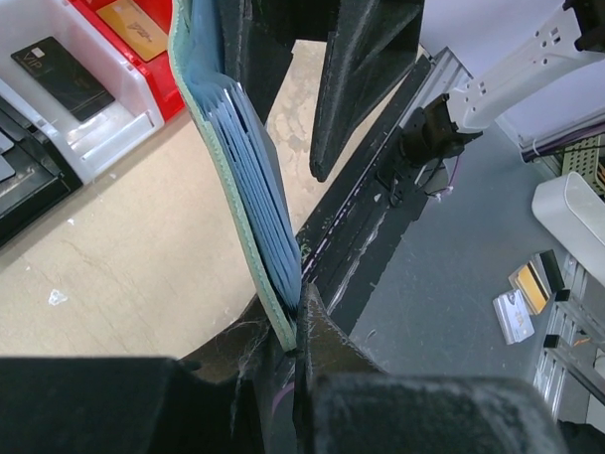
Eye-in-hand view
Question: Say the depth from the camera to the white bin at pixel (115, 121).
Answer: roughly 482 mm

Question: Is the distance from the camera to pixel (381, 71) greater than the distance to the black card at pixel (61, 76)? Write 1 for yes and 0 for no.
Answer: 0

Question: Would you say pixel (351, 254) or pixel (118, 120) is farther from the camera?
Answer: pixel (351, 254)

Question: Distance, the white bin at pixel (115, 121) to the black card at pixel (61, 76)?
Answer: roughly 77 mm

